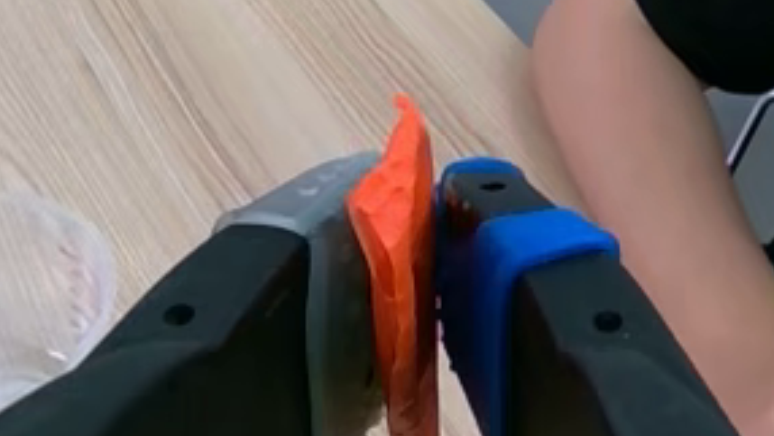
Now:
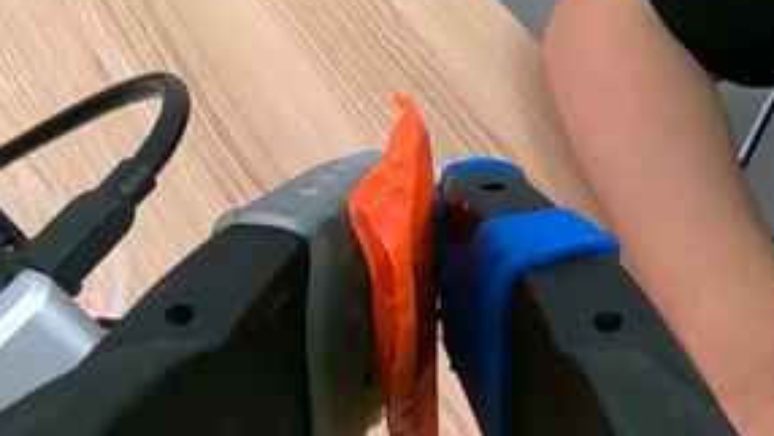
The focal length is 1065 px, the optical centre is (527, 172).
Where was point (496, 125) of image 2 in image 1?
[486, 131]
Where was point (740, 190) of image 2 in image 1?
[728, 197]
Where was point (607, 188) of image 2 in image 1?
[597, 193]
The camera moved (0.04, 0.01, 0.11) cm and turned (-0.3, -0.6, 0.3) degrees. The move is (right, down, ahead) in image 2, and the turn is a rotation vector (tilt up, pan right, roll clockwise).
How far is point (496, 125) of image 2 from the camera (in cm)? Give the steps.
In image 1: (486, 131)
Lens distortion: small
Corrected for the turn = (486, 131) rotated by (0.3, 0.6, -0.3) degrees = (497, 126)
Shift in x = 497 − 496 = 1 px, too small to triangulate
Depth ≈ 62.5 cm
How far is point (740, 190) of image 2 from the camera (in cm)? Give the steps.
In image 1: (728, 197)
Lens distortion: small
Corrected for the turn = (728, 197) rotated by (0.3, 0.6, -0.3) degrees = (740, 190)
Shift in x = 740 − 740 = 0 px, too small to triangulate
Depth ≈ 54.4 cm
